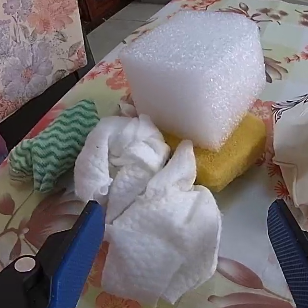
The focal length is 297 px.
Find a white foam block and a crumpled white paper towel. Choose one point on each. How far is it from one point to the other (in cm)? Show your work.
White foam block: at (194, 75), depth ≈ 13.3 cm
Crumpled white paper towel: at (164, 238), depth ≈ 12.2 cm
Difference in the image plane ≈ 7.3 cm
Depth difference = 13.3 - 12.2 = 1.1 cm
Straight-line distance = sqrt(difference in the image plane^2 + depth difference^2) = sqrt(7.3^2 + 1.1^2) = 7.4 cm
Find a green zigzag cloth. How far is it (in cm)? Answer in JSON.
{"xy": [50, 151], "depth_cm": 17.8}
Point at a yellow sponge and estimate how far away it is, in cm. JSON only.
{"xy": [227, 156], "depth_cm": 16.0}
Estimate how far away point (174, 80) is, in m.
0.14
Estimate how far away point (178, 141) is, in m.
0.16
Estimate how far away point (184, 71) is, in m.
0.13
